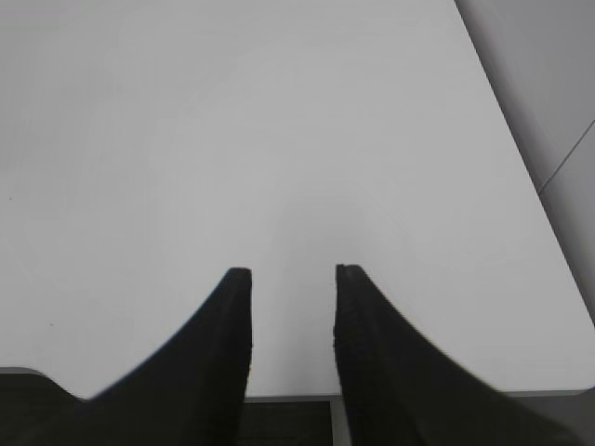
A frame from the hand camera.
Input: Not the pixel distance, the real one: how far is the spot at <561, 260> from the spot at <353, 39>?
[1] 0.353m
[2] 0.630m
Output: 1
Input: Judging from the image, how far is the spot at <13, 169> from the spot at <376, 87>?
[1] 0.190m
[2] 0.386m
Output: 2
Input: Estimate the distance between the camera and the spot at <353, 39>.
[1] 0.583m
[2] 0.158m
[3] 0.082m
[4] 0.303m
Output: 1
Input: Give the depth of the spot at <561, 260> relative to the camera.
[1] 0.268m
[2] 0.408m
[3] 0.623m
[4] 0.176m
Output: 2
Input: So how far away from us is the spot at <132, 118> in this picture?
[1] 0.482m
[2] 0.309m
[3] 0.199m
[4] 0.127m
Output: 1
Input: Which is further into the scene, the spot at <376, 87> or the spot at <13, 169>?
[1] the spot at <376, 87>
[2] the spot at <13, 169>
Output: 1
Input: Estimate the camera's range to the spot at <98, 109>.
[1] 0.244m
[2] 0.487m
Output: 2
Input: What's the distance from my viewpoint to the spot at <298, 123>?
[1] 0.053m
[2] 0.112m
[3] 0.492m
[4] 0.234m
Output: 3
